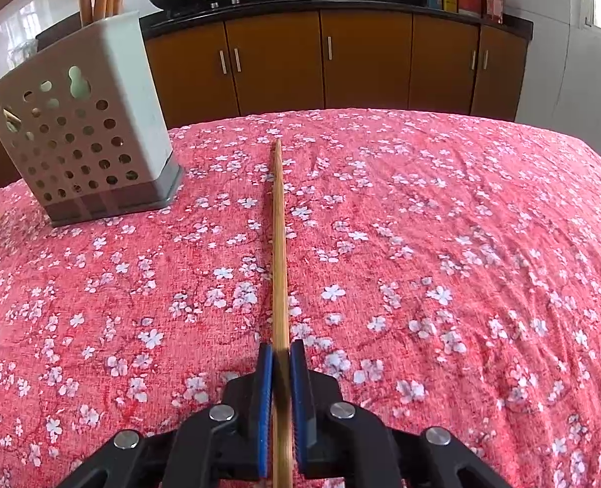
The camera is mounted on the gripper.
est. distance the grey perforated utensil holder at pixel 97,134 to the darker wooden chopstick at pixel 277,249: 14.2 cm
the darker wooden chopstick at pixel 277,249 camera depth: 16.4 cm
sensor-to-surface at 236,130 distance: 29.6 cm
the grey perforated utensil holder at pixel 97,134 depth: 16.1 cm
